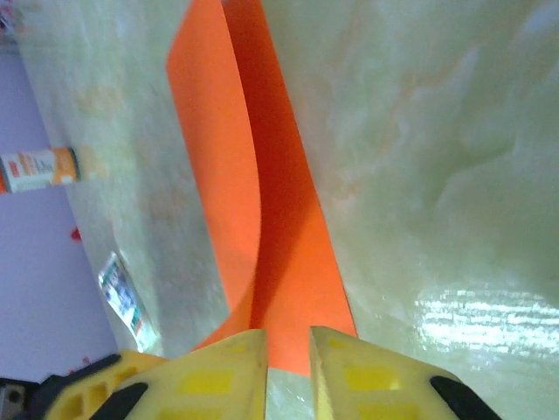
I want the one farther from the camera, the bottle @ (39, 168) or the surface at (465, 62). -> the bottle @ (39, 168)
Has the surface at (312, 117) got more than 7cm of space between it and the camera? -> yes
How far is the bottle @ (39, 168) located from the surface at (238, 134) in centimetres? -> 41.9cm
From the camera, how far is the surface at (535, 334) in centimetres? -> 9.6cm
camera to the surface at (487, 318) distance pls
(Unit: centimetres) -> 10.5cm
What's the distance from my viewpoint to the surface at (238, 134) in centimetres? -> 17.7cm
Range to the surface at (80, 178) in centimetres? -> 50.2cm
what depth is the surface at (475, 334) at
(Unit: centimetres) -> 10.9cm
